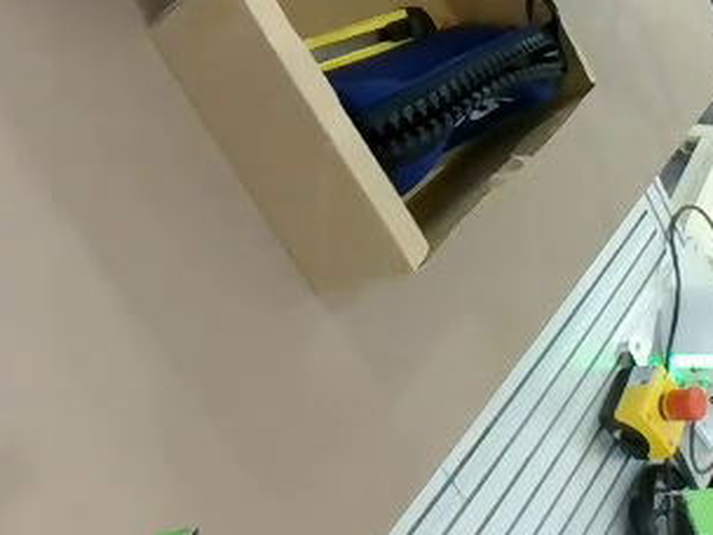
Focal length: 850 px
Given pixel 559,200 and the yellow stick at 369,31, the farther one from the lens is pixel 559,200.
The z-distance from the camera to the pouch at 463,76 is 18 inches.
In terms of distance to the camera, between pixel 585,529 and pixel 83,385 the larger belongs to pixel 585,529.
